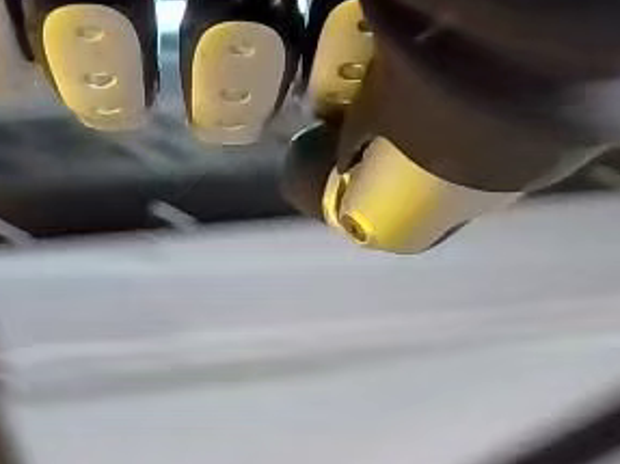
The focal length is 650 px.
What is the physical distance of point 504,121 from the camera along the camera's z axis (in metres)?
0.075

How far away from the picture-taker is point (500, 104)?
0.233ft

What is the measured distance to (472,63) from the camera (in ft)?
0.226

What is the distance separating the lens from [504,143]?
0.080 meters

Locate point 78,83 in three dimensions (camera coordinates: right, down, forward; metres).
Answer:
(-0.043, -0.027, 0.115)

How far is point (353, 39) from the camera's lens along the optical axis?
0.328 ft

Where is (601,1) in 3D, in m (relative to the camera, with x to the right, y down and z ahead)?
(0.025, -0.020, 0.056)

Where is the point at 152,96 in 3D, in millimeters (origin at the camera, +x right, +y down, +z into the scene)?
(-32, -27, 126)

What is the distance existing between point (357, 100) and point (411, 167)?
0.017m

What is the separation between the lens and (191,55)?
11.0 cm

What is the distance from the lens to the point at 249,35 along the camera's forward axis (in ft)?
0.340

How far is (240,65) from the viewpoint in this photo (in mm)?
110

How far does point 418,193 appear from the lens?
101 millimetres

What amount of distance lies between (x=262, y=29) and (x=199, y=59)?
0.014 meters
